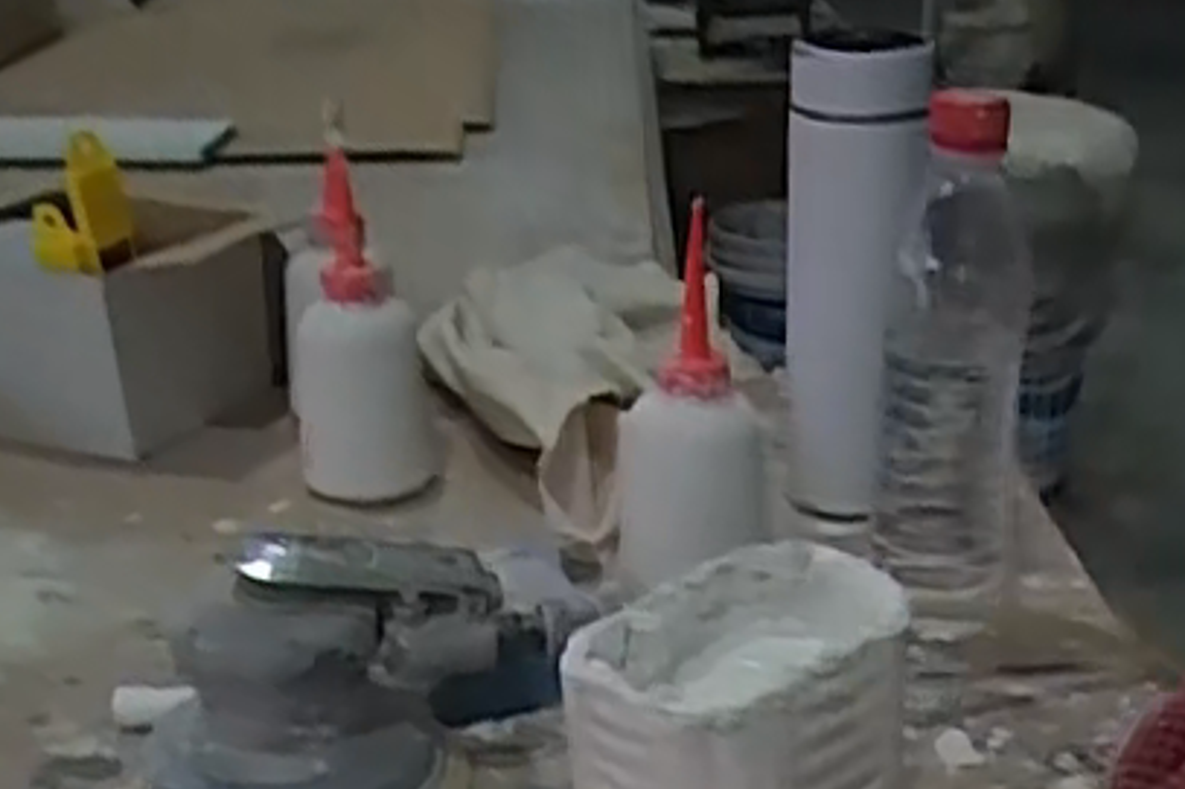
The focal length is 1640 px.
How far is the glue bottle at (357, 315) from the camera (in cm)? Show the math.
Edges: (328, 103), (385, 503)
Actual span ≈ 19.9 cm
Span in the image = sqrt((385 - 328)^2 + (503 - 103)^2) = 404 px
Distance from the camera = focal length * actual span / span in the image = 1640 * 19.9 / 404 = 80.8 cm
